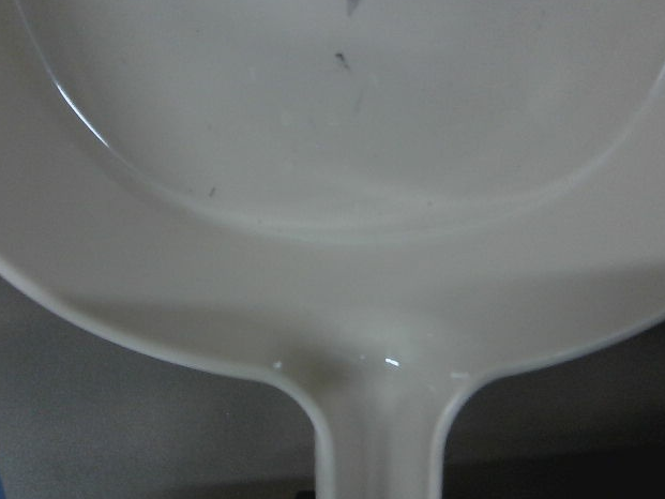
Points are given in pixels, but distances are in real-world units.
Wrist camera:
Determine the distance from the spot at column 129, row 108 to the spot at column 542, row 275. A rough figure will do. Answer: 14cm
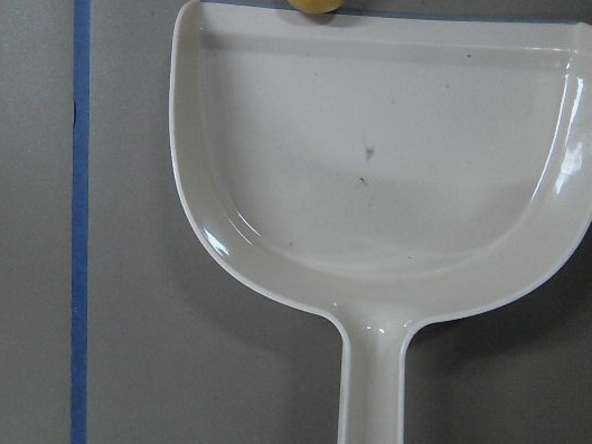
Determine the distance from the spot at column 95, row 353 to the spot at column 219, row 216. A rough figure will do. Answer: 12cm
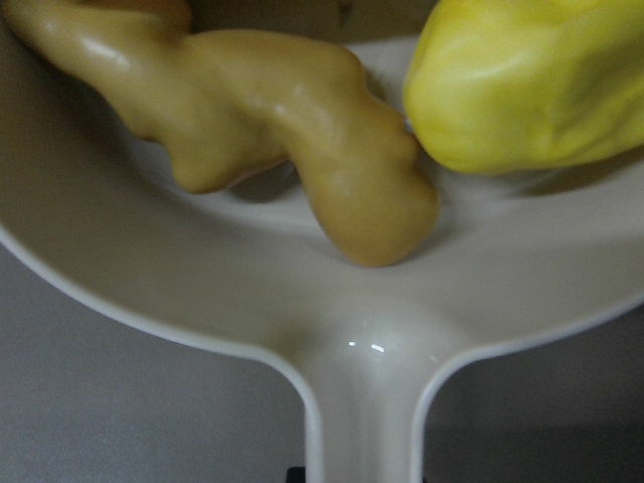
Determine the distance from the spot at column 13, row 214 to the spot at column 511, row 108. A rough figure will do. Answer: 12cm
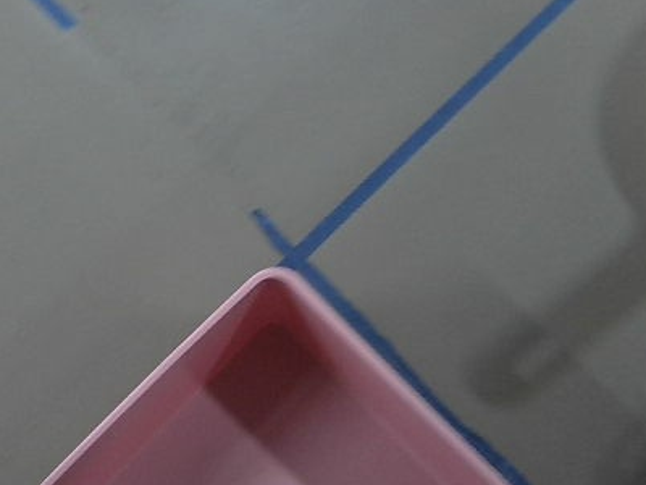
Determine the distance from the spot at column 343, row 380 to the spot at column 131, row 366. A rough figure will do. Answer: 12cm
